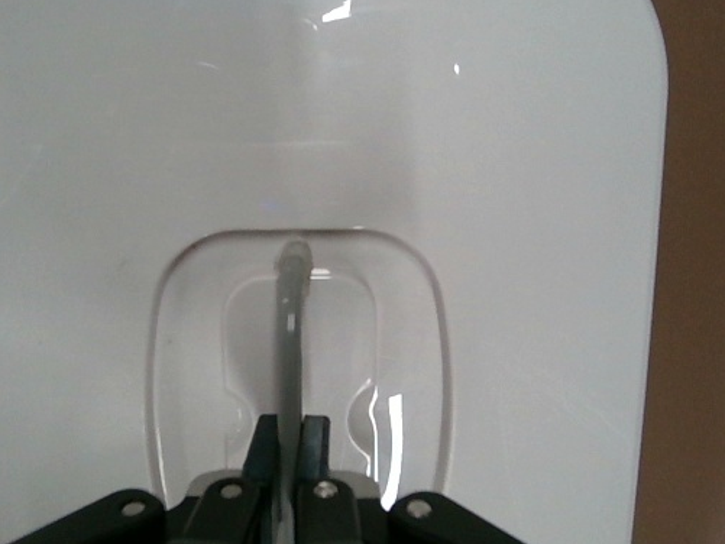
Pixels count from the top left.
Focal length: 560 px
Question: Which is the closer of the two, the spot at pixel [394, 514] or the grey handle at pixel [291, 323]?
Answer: spot at pixel [394, 514]

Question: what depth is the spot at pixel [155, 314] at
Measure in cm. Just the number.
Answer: 17.2

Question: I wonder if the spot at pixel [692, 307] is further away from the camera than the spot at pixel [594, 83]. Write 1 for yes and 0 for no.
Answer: 1

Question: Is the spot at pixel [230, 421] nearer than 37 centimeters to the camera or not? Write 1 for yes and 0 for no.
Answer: 1

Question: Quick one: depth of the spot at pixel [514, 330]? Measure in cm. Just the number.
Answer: 18.1

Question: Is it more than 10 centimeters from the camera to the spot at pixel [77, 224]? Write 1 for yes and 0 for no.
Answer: 1

